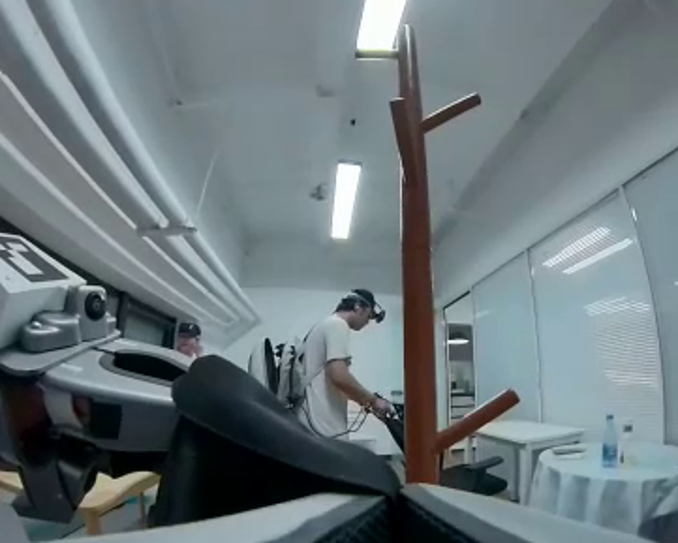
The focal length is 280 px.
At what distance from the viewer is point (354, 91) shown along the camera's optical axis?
2.349 m

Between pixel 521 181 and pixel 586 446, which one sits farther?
pixel 521 181

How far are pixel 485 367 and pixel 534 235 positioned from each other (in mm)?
1551

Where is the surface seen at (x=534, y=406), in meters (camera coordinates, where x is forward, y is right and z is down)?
(1.906, 1.698, 1.124)

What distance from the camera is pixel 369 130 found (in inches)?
107.46

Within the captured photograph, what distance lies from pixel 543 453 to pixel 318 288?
3687mm

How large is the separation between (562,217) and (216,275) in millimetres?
3092

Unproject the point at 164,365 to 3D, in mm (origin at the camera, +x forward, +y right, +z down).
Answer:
(165, -113, 53)

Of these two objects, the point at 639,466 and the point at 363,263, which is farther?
the point at 363,263

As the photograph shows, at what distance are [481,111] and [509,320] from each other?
2.021m

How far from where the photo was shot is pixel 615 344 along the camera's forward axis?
50.79 inches

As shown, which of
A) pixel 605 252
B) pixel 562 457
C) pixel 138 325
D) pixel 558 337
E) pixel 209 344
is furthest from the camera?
pixel 209 344

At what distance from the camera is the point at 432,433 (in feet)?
0.725

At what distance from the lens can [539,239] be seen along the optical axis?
7.376 ft

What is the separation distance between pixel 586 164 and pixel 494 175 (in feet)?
4.528

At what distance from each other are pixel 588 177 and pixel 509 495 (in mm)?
2903

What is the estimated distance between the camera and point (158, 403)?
0.116 meters

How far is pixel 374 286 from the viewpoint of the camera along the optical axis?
442.3 cm

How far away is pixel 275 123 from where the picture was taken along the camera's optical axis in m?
2.659

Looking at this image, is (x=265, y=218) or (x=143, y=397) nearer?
(x=143, y=397)

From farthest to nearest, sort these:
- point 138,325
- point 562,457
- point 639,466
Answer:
point 138,325
point 562,457
point 639,466

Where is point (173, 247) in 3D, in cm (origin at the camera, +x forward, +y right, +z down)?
(200.1, -117.3, -21.0)

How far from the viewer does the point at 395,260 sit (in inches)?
181.39
